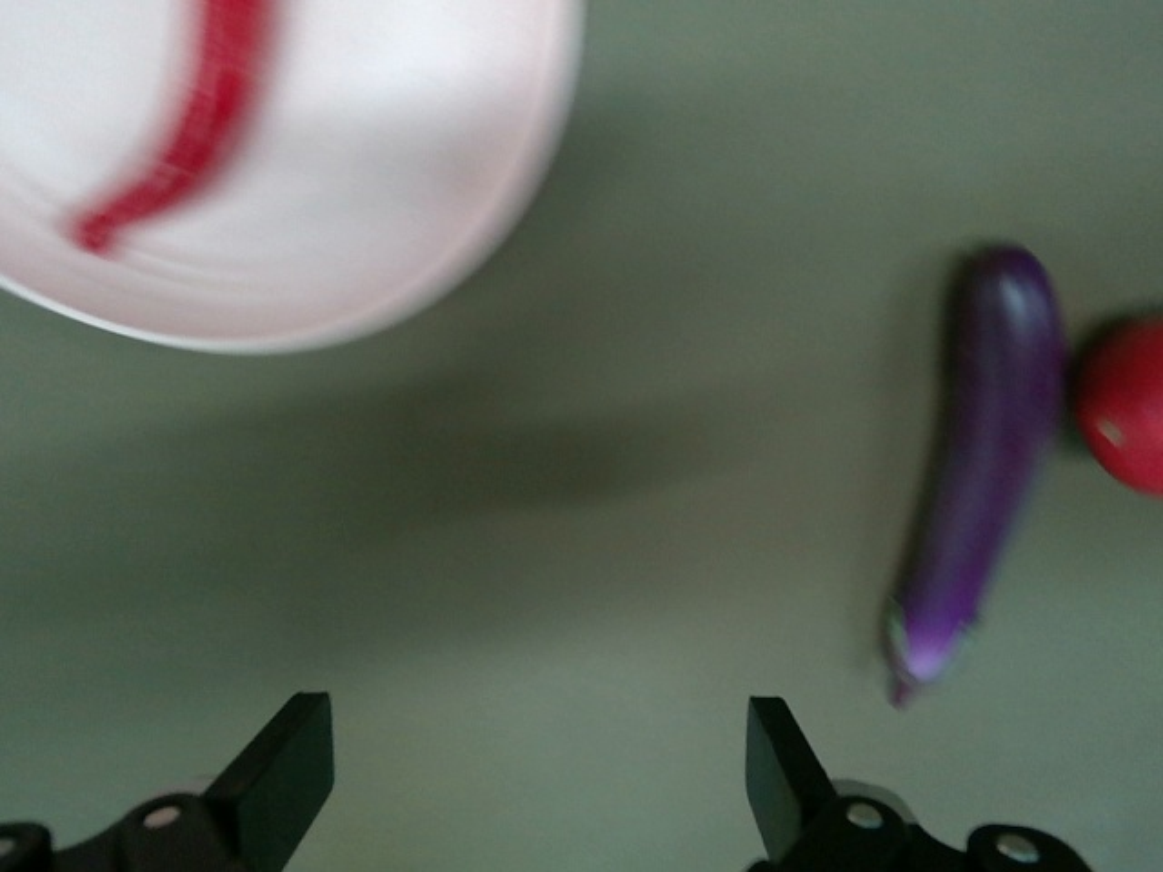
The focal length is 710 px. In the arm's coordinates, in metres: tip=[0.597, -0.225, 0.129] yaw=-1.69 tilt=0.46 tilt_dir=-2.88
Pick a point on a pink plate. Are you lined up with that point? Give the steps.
Pink plate: pixel (402, 198)
Spot straight below the gripper: (496, 439)
Error right in the picture: about -0.022 m
Error up in the picture: about 0.094 m
Picture right, in the arm's axes = (cos(yaw), sin(yaw)) = (cos(-1.69), sin(-1.69)) = (-0.119, -0.993)
Picture up, in the arm's axes = (-sin(yaw), cos(yaw)) = (0.993, -0.119)
Move = error right * picture right + error up * picture up = -0.022 * (-0.119, -0.993) + 0.094 * (0.993, -0.119) = (0.096, 0.011) m
New position = tip + move = (0.597, -0.225) + (0.096, 0.011) = (0.693, -0.214) m
Length of the move = sqrt(0.096^2 + 0.011^2) = 0.097 m
Lined up (within 0.02 m)? 0.097 >= 0.02, so no
